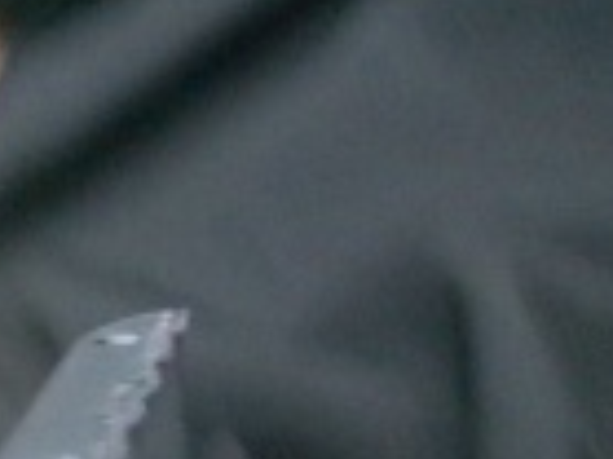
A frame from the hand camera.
Guess how far the point at column 416, row 372 is from the lens. Report lengths in cm.
Approximately 17.3 centimetres.
Say how far the point at column 416, row 372 is from the point at column 522, row 214. Report lengths in cm.
Approximately 3.9 centimetres.
How far apart, point to point, are the point at column 41, row 94 and the point at column 571, row 33 (cm)?
Approximately 11.7 centimetres.
Please report the distance between the lens and the point at column 41, row 94. Report lengths in cm.
Approximately 22.1 centimetres.
Taking the point at column 522, row 214 as the closer one, how much farther is the point at column 68, row 116 (cm)?
Approximately 2.8 centimetres.
Camera distance of the point at column 235, row 214 (cm)?
Approximately 20.0 centimetres.
